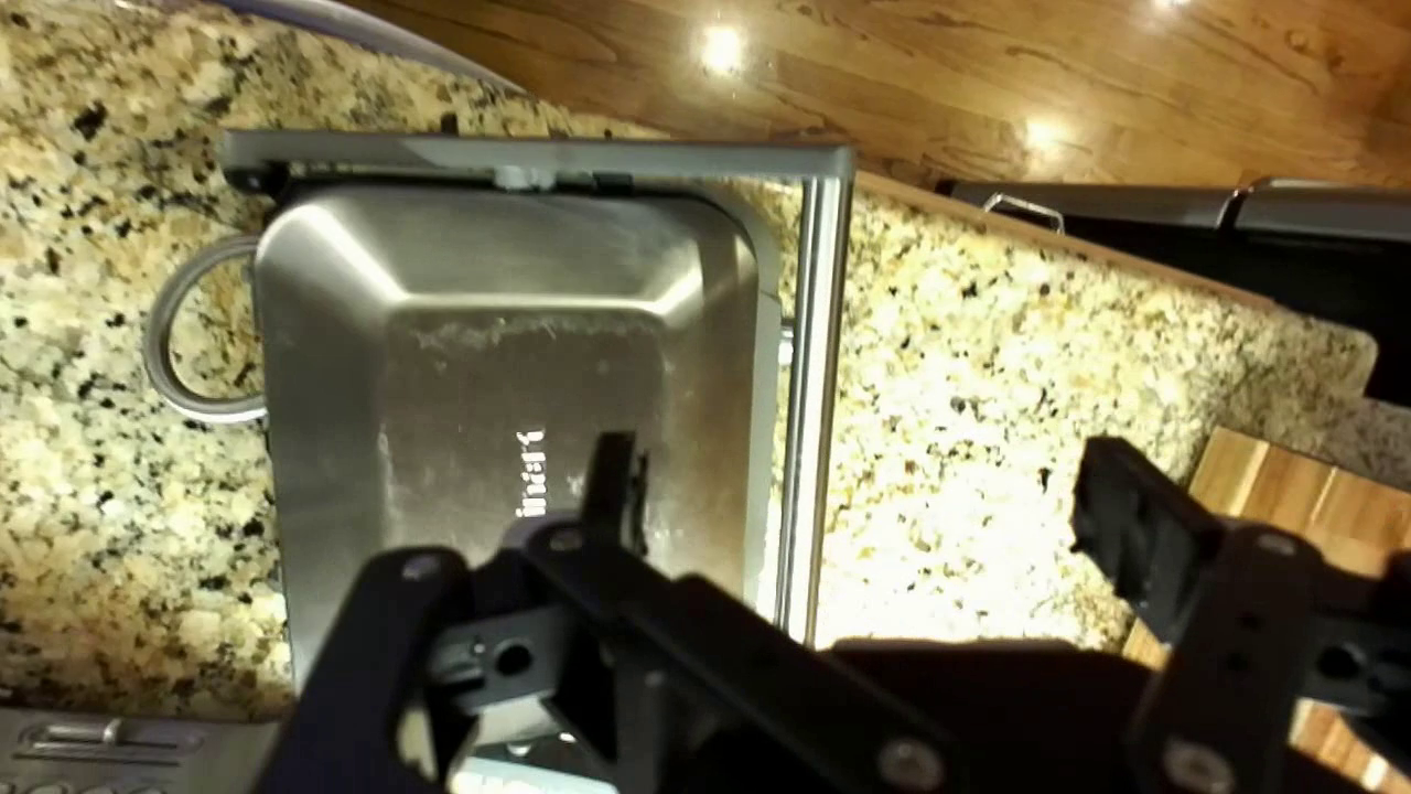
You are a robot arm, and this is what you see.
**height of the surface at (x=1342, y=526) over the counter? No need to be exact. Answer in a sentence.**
Its height is 4 in.

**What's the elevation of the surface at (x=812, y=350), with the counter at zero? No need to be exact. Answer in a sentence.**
Its height is 8 in.

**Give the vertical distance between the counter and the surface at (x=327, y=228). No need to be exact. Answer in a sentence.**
Its height is 6 in.

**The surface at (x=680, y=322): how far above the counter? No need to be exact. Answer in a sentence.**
It's 6 in up.

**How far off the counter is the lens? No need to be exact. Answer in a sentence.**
It's 20 in up.

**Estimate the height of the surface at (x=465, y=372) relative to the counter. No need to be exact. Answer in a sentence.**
It's 6 in up.

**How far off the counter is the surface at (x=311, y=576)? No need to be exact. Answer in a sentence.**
It's 6 in up.

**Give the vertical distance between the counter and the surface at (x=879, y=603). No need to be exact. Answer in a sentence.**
Its height is 0 in.

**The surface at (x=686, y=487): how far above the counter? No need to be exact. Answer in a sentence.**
Its height is 6 in.

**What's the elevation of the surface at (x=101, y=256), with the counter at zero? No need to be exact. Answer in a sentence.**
It's 0 in up.

